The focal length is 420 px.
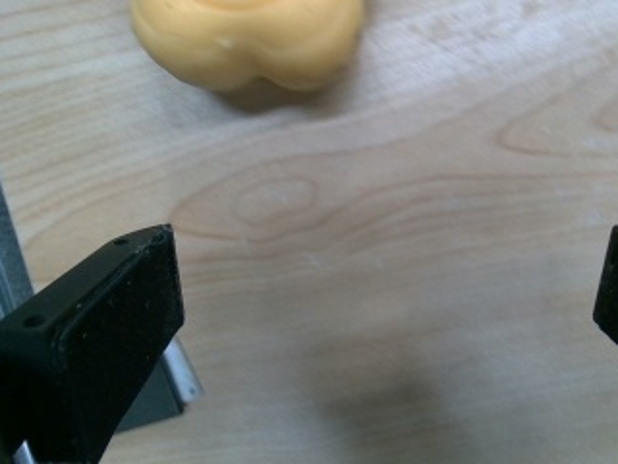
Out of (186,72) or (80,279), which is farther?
(186,72)

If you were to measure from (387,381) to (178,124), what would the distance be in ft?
0.321

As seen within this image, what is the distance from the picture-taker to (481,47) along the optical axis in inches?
4.38

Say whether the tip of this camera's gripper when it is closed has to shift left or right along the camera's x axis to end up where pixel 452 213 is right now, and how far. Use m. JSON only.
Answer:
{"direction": "right", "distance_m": 0.022}

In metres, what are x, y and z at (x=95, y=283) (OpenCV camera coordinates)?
(-0.033, 0.008, 0.068)

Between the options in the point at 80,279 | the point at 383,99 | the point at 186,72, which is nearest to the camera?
the point at 80,279

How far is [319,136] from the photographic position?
0.391 feet

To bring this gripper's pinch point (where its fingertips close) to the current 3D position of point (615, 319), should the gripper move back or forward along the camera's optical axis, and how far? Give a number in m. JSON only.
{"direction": "back", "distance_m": 0.031}

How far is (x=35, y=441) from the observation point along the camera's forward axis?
0.061 m

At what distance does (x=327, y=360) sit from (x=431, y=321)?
0.110ft

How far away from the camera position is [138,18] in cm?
9.1

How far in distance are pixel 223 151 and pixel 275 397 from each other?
0.076 meters

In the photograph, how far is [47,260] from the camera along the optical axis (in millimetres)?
133

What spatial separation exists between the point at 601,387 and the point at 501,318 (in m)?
0.038

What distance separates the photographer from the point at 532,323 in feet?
0.389

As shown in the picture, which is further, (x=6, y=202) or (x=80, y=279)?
(x=6, y=202)

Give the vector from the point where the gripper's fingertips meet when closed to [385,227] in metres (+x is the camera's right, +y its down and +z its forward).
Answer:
(0.003, -0.003, 0.010)

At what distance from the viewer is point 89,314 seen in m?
0.063

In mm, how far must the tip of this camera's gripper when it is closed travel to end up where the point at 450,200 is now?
25

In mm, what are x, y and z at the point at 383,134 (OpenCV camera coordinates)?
(21, -28, 117)

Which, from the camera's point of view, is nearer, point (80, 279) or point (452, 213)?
point (80, 279)

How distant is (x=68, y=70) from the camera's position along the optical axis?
126 millimetres

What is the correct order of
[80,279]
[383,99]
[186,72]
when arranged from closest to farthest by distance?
[80,279] → [186,72] → [383,99]

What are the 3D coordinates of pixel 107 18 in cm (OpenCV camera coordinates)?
(-5.6, -6.0, 12.2)

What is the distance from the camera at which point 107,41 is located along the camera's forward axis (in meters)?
0.123

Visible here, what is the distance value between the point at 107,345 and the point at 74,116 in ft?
0.284

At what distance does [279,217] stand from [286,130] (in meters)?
0.025
